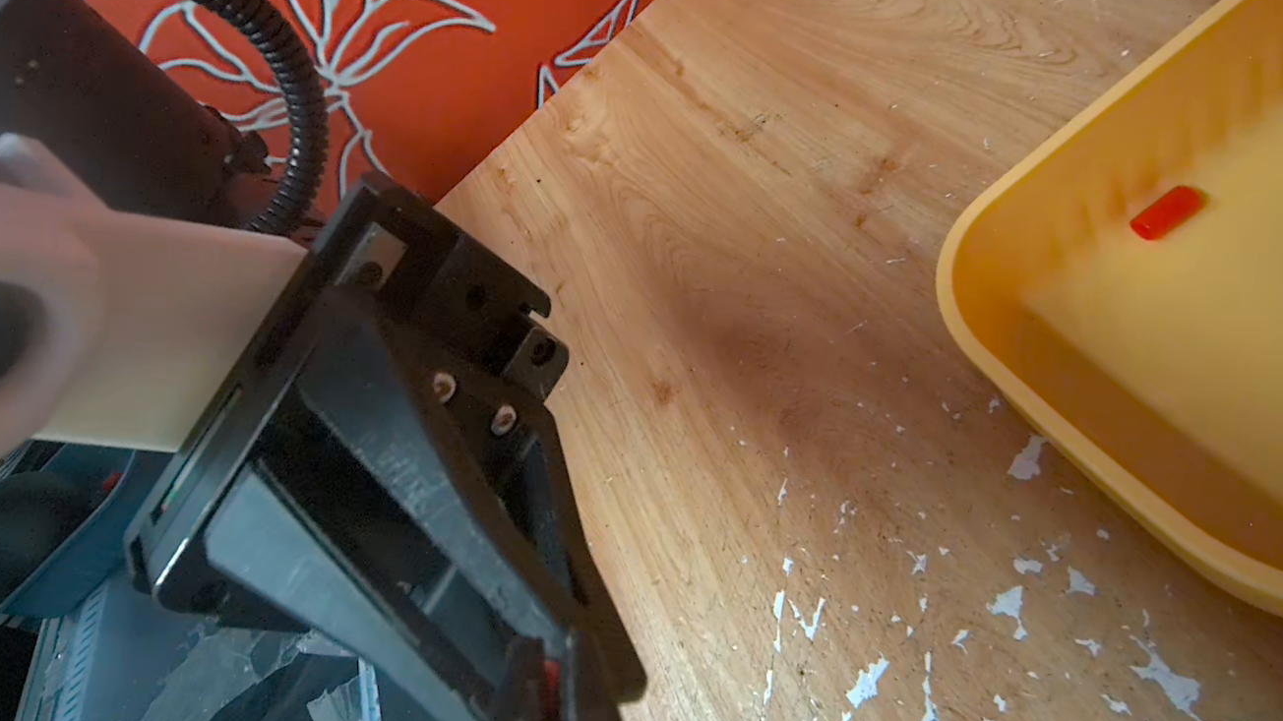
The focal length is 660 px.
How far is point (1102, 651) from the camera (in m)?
0.226
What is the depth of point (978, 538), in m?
0.263
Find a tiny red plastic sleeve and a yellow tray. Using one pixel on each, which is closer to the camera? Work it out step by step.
Tiny red plastic sleeve: pixel (1182, 199), depth ≈ 27.6 cm
Yellow tray: pixel (1267, 367), depth ≈ 23.7 cm
Depths: 23.7 < 27.6
Closer: yellow tray
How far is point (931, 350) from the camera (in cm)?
31.1
